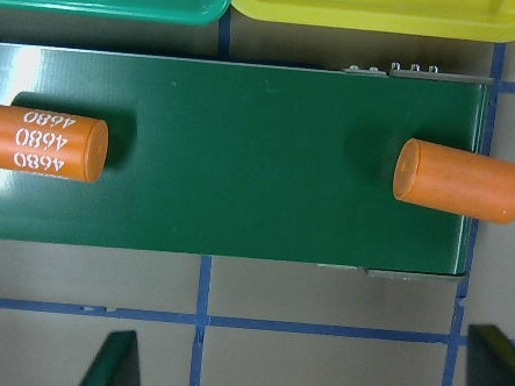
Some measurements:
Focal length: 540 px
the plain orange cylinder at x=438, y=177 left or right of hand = Right
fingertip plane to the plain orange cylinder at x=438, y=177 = 9 inches
